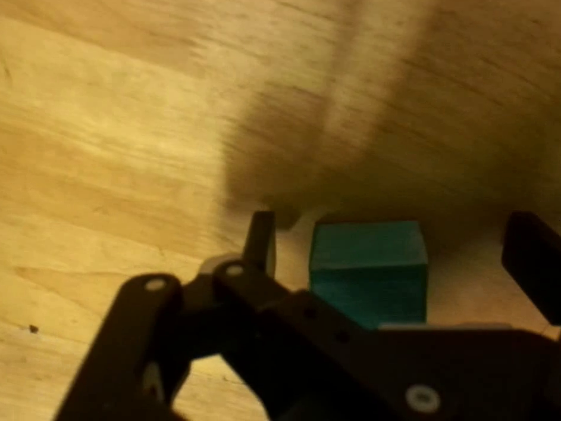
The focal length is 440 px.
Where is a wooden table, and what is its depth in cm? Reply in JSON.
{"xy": [80, 141], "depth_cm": 16.2}
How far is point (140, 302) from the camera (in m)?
0.100
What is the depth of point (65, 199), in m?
0.176
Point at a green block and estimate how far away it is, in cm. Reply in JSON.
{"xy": [369, 271], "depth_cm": 14.2}
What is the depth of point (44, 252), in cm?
19.0
